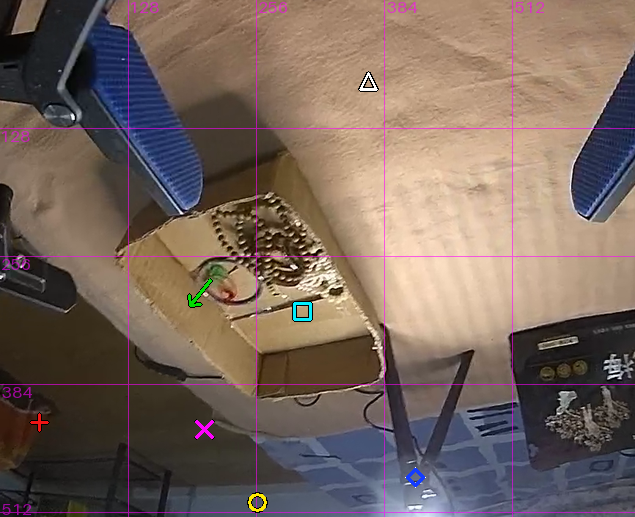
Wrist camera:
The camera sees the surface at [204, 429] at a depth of 1.567 metres.
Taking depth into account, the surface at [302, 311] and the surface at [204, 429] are 1.285 metres apart.
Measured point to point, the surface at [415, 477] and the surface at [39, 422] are 1.642 metres apart.
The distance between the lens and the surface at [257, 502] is 1.905 metres.
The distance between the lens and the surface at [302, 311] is 0.488 metres.
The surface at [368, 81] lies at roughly 0.312 metres from the camera.
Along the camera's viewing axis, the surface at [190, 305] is 0.458 metres out.
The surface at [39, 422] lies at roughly 1.462 metres from the camera.
